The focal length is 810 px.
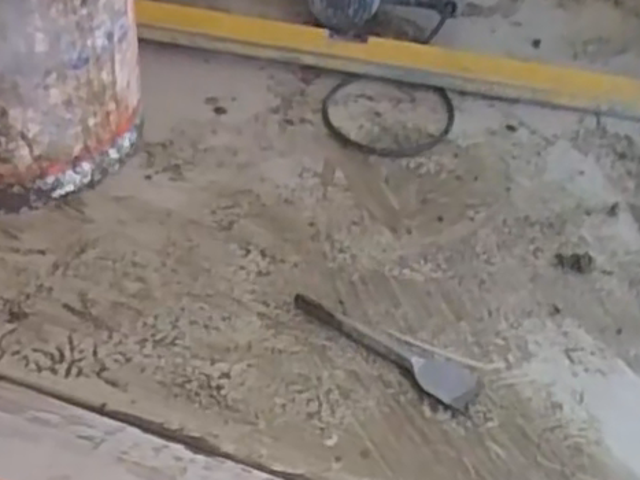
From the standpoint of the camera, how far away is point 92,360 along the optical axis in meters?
0.643

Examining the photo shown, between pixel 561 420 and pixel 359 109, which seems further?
pixel 359 109

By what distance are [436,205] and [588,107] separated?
0.243 m

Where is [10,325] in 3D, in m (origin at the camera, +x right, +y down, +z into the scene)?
(-0.251, 0.069, 0.666)

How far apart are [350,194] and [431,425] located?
0.262 metres

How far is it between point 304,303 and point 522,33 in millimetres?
523

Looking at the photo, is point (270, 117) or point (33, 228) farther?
point (270, 117)

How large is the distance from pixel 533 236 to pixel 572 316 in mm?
95

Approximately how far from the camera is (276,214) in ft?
2.525

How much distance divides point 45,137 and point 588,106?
1.876 ft

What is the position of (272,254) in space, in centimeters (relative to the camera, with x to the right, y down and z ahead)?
(-4.3, 1.3, 73.1)

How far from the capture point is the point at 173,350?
652 millimetres

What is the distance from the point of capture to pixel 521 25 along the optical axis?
3.332 ft

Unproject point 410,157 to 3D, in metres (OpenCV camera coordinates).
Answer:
(0.094, -0.086, 0.832)

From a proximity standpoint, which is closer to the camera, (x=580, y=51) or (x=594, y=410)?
(x=594, y=410)

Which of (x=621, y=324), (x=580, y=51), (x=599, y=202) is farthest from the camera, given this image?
(x=580, y=51)

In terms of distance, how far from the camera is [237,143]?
831mm

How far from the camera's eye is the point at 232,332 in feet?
2.191

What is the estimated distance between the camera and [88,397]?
620 millimetres

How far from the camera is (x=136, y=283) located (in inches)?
27.59

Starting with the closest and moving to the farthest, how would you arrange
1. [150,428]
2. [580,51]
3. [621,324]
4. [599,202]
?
1. [150,428]
2. [621,324]
3. [599,202]
4. [580,51]

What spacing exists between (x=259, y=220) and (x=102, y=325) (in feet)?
0.586

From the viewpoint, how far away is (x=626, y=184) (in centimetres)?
82.0
